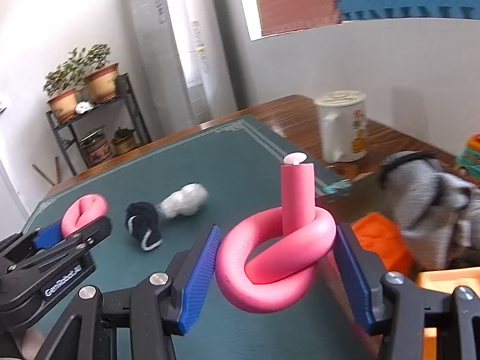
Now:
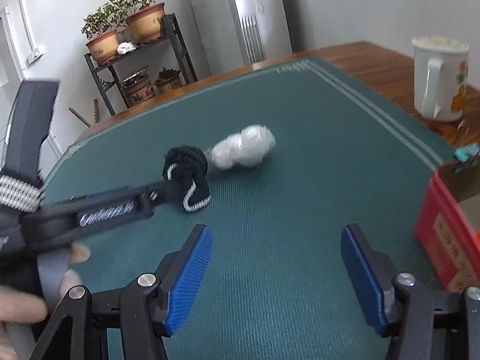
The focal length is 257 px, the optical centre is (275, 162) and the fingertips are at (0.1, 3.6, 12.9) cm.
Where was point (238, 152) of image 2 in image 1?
[179, 205]
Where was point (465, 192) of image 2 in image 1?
[351, 216]
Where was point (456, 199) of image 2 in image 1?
[336, 221]
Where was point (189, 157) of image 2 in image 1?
[144, 210]
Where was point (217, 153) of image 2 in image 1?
[164, 206]
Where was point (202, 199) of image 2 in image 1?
[156, 241]
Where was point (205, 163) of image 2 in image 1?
[156, 214]
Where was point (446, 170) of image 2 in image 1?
[320, 202]
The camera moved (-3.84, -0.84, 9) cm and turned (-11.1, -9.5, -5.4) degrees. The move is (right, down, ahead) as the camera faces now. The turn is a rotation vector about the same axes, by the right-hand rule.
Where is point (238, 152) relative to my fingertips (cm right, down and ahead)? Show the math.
Same point in image 1: (179, 205)
Lens distortion: too large to triangulate
Estimated depth ≈ 27.5 cm
Right of the camera = (x - centre x) * depth / focal length = (238 - 275) * 27.5 / 257 = -4.0 cm
Down from the camera = (y - centre y) * depth / focal length = (152 - 162) * 27.5 / 257 = -1.1 cm
Offset = (right, down, depth) - fingertips = (-4.0, -1.1, 27.5) - (0.1, 3.6, 12.9) = (-4.1, -4.7, 14.6) cm
Would closing now pinch that exact spot? no
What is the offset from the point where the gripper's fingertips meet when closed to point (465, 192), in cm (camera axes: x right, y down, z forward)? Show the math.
Same point in image 1: (351, 216)
Lens distortion: too large to triangulate
Estimated depth ≈ 17.4 cm
Right of the camera ≈ 16.3 cm
Down from the camera ≈ 2.5 cm
Offset = (right, down, depth) - fingertips = (16.3, 2.5, 17.4) - (0.1, 3.6, 12.9) = (16.2, -1.1, 4.5) cm
Would closing now pinch that exact spot? no
